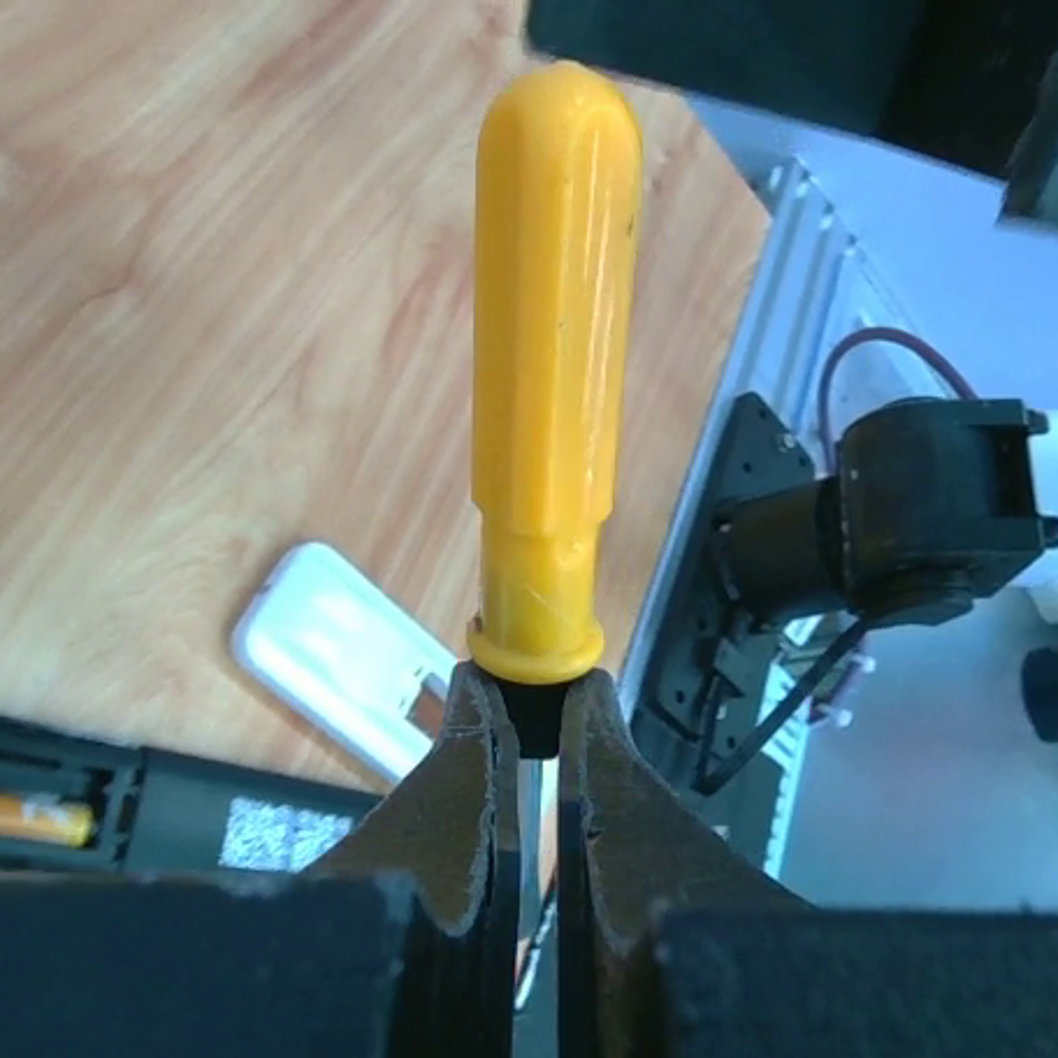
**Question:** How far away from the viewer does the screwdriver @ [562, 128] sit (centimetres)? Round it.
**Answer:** Roughly 10 centimetres from the viewpoint.

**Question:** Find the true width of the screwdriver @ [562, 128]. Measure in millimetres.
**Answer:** Around 17 millimetres, I'd say.

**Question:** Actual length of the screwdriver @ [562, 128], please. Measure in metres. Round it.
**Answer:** I'd put the screwdriver @ [562, 128] at 0.08 metres.

